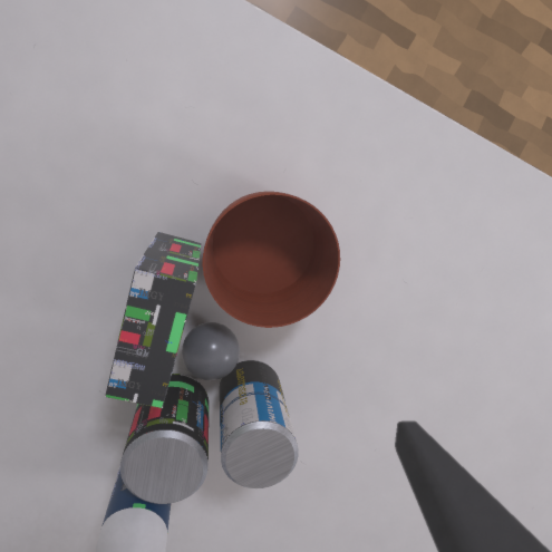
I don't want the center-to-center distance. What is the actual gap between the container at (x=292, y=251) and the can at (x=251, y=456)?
6.6 centimeters
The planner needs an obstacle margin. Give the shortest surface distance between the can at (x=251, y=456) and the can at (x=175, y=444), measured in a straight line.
1.2 centimeters
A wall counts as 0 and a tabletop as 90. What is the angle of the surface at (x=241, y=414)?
0 degrees
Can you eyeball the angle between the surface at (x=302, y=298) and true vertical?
5 degrees
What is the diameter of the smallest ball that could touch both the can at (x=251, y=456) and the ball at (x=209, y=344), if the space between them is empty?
0.8 centimeters
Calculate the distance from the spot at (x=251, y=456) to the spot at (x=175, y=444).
6.4 centimeters
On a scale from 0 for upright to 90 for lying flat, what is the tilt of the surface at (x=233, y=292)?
7 degrees
